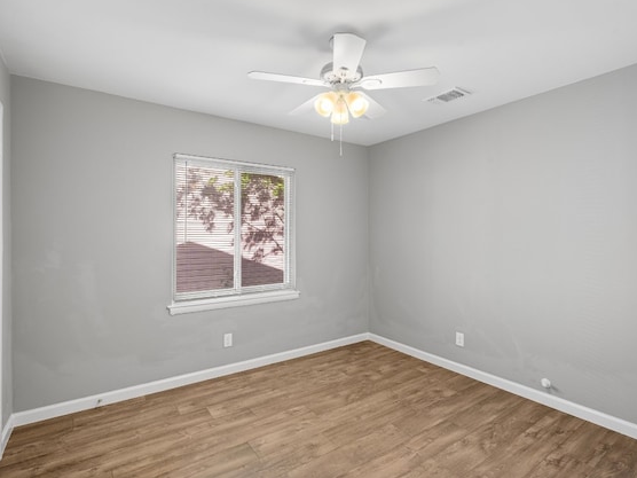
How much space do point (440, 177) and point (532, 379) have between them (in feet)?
6.76

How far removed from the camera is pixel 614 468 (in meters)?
2.14

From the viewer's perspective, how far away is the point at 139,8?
70.8 inches

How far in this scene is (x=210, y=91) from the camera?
2.81 metres

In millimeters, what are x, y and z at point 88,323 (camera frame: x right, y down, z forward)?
(-1854, 684, 2761)

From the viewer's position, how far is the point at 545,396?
9.52 ft

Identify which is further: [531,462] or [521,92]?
[521,92]

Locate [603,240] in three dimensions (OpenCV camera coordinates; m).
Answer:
(2.08, 0.01, 2.60)

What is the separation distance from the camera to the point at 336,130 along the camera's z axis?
3.88 meters

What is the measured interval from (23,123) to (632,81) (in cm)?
435

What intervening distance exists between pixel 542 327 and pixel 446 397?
995 mm

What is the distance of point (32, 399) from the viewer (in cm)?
255

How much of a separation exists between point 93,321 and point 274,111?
240 centimetres

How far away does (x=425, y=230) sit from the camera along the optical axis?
3.90 meters

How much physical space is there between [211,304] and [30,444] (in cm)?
156

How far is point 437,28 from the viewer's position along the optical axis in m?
2.00

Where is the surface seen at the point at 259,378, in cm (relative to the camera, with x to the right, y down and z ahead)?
(-58, 136, 337)

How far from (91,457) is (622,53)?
4272 mm

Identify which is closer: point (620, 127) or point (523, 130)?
point (620, 127)

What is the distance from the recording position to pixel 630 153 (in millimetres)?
2470

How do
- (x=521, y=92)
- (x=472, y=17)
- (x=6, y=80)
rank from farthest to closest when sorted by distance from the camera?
(x=521, y=92), (x=6, y=80), (x=472, y=17)

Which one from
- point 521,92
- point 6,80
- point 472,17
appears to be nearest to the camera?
point 472,17

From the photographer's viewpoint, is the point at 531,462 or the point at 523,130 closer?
the point at 531,462
